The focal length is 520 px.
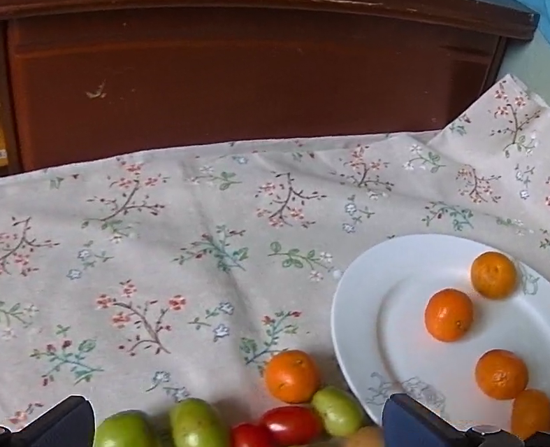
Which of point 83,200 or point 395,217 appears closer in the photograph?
point 83,200

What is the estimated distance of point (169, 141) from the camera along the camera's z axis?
41.9cm

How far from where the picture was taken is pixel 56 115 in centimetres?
36.4

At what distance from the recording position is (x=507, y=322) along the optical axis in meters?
0.345

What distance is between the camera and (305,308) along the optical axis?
1.089 feet

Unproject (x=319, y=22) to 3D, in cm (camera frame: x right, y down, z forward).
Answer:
(3.6, -15.9, 39.0)

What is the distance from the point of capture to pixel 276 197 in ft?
1.328

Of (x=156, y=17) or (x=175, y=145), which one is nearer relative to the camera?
(x=156, y=17)

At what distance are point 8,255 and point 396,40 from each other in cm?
35.4

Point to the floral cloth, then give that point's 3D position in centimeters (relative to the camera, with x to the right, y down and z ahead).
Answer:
[70,269], at (-13.4, 2.9, 32.4)

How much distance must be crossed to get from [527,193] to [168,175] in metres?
0.333

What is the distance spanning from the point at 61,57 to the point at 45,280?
15.7 centimetres

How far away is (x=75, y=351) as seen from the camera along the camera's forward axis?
0.278m

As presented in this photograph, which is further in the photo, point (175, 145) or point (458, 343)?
point (175, 145)

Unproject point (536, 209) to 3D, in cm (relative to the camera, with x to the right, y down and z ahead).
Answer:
(24.9, -1.8, 45.4)

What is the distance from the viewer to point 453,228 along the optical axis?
42.1cm

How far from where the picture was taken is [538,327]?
34.7 centimetres

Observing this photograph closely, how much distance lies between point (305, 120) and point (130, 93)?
157mm

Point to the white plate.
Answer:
(407,296)
